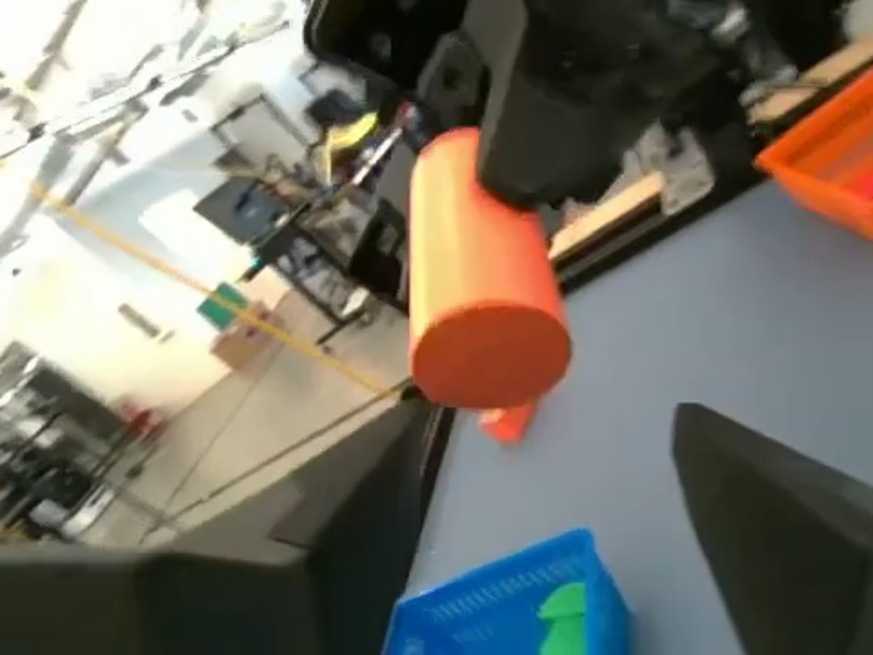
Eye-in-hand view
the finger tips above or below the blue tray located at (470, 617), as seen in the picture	above
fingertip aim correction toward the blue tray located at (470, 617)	3 cm to the left, 24 cm down
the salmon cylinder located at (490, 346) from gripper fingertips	2 cm
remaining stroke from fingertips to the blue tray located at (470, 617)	19 cm
